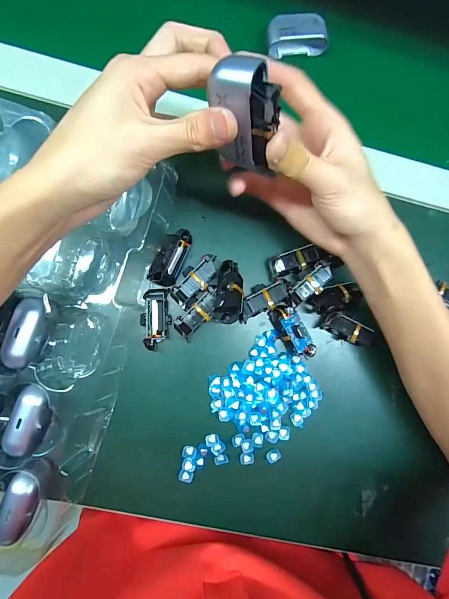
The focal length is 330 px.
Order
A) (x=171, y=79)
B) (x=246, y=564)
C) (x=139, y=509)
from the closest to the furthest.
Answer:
(x=171, y=79) < (x=246, y=564) < (x=139, y=509)

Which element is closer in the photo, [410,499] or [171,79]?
[171,79]

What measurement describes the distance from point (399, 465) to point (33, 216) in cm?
37.2

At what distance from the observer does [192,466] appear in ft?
0.987

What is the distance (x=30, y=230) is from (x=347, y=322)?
0.859 feet

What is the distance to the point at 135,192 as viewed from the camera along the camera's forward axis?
1.010ft

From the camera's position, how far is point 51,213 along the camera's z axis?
0.195m

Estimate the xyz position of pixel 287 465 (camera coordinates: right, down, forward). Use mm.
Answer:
(59, 156, 311)

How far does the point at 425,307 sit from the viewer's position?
25.3cm

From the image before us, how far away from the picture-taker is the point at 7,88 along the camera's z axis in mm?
302

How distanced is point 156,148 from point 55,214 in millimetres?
73

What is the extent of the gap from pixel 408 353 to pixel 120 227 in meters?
0.276

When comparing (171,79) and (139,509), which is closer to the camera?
(171,79)

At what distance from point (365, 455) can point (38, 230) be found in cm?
33.5

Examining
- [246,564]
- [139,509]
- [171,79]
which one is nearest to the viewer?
[171,79]

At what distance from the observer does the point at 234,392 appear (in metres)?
0.307

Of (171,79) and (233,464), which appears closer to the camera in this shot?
(171,79)

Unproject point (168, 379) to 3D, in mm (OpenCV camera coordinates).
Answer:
(-52, 75, 309)

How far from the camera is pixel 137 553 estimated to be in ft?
0.871

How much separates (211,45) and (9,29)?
0.317m

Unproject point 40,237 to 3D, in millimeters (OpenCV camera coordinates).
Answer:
(-113, -38, 202)

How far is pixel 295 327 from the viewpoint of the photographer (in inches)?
11.78

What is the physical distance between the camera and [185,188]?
31.6 cm
